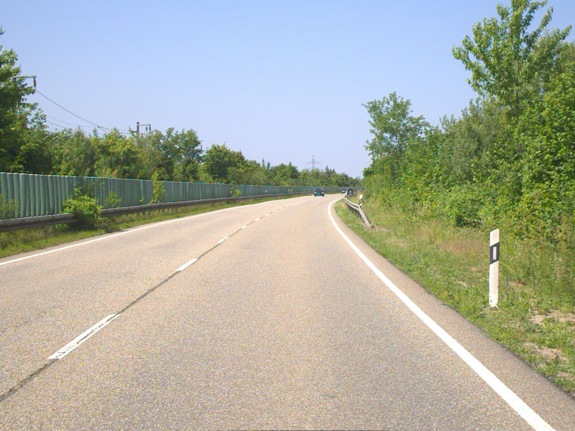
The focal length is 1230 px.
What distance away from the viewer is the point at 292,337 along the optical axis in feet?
41.8

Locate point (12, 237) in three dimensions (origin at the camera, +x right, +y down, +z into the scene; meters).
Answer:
(-6.95, 0.55, 31.20)

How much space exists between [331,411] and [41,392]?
2.16 metres

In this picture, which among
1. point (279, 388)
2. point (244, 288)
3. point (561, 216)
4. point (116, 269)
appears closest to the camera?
point (279, 388)

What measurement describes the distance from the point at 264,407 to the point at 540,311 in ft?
26.1

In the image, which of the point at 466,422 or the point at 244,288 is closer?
the point at 466,422

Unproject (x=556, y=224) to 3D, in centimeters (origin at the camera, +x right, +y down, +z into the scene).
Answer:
(561, 18, 2561)

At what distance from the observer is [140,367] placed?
408 inches

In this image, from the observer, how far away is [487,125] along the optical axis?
4087 centimetres

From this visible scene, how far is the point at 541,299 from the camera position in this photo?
60.0 feet

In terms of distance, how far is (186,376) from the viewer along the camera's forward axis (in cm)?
998

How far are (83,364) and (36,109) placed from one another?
1563 inches

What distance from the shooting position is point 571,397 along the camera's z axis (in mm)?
9314

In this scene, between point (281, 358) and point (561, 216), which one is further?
point (561, 216)

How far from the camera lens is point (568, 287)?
1940 cm

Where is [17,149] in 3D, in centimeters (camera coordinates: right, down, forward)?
(-1027, -250, 4690)

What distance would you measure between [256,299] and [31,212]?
18280 mm

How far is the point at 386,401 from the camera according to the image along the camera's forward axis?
890cm

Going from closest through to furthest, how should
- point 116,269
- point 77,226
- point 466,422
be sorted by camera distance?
point 466,422
point 116,269
point 77,226

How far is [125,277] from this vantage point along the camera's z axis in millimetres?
20497

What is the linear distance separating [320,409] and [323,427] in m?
0.63

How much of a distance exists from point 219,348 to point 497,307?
234 inches

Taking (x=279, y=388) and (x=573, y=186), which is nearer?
(x=279, y=388)
